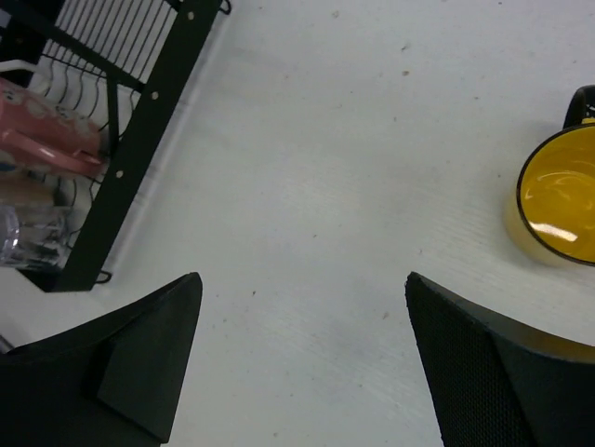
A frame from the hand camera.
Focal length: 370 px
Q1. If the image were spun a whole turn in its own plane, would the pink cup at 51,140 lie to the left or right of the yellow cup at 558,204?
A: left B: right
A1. A

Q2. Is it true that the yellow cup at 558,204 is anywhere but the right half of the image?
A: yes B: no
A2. B

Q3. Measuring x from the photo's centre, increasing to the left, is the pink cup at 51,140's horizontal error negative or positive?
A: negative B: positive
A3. B

